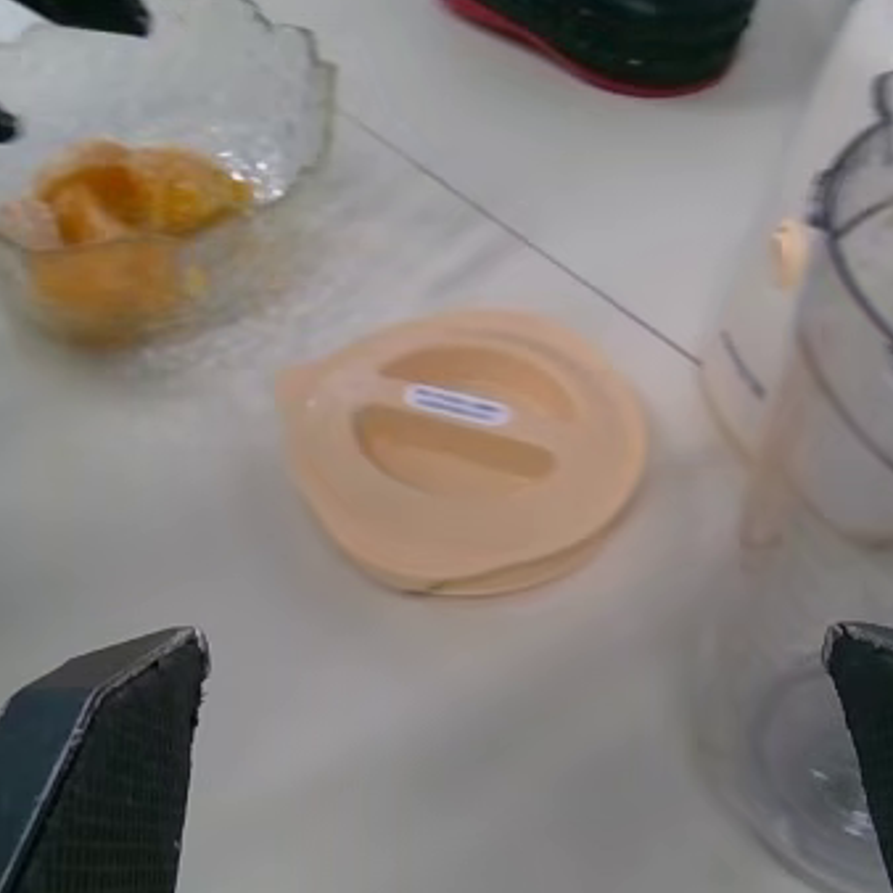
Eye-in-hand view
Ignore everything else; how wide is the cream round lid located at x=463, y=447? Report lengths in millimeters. 128 mm
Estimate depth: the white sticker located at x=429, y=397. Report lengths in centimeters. 38 cm
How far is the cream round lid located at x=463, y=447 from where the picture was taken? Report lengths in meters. 0.37 m
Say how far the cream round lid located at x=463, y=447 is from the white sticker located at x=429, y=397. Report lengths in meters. 0.02 m
